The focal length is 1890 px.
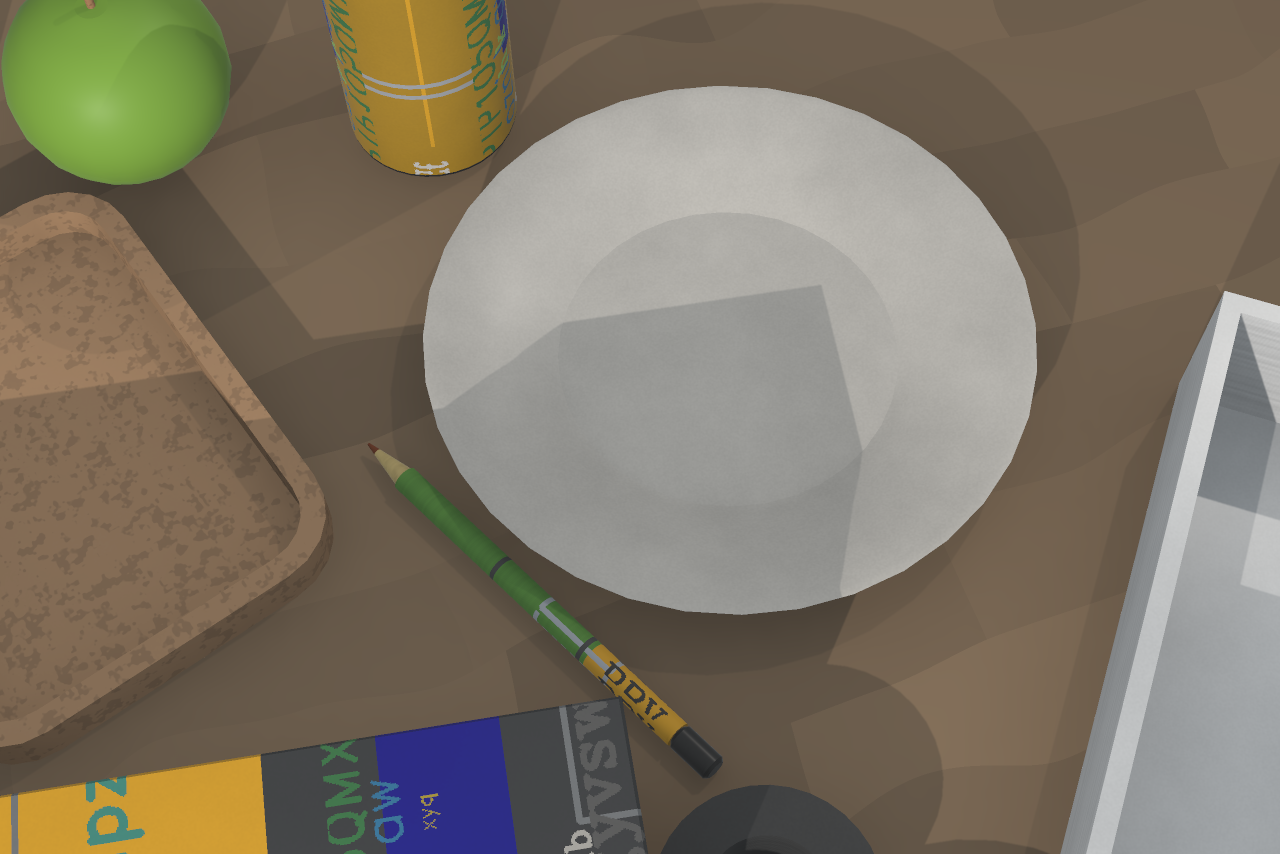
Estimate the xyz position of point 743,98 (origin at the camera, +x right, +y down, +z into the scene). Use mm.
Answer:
(32, -102, 588)

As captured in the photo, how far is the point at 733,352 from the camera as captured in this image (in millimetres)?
559

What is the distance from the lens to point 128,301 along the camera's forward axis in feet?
1.87

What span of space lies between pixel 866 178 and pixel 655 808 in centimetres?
20.4

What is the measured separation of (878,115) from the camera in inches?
23.81

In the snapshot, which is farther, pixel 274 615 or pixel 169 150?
pixel 169 150

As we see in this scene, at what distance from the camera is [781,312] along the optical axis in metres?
0.57

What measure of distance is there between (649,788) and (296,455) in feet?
0.45

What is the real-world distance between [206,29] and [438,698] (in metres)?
0.21

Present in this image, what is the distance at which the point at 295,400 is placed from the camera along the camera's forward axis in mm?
558

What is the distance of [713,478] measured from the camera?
540mm

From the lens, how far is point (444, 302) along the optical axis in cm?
55.4

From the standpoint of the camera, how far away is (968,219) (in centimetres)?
56.6

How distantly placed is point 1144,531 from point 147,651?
0.28m

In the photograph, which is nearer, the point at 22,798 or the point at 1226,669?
the point at 22,798

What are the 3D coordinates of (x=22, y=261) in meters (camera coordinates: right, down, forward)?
(-0.189, -0.051, 0.578)

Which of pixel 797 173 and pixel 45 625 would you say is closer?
pixel 45 625
